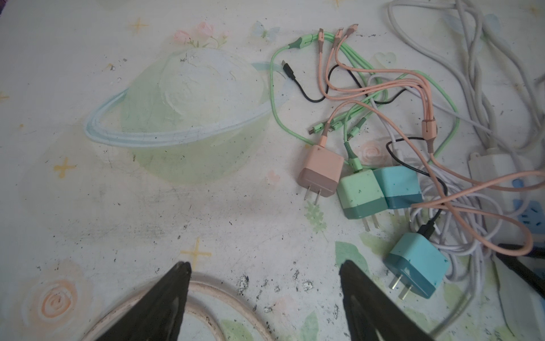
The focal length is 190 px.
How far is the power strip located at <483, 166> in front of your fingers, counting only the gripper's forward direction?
0.165 m.

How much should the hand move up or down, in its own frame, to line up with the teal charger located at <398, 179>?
0.025 m down.

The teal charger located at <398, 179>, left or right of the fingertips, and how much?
0.154 m right.

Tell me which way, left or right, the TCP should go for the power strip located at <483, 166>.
Right.

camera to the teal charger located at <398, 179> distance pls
0.218 m.

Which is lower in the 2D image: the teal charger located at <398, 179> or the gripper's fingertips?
The gripper's fingertips.

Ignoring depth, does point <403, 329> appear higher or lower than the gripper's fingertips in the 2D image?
Lower.

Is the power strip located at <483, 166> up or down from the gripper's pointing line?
Down.

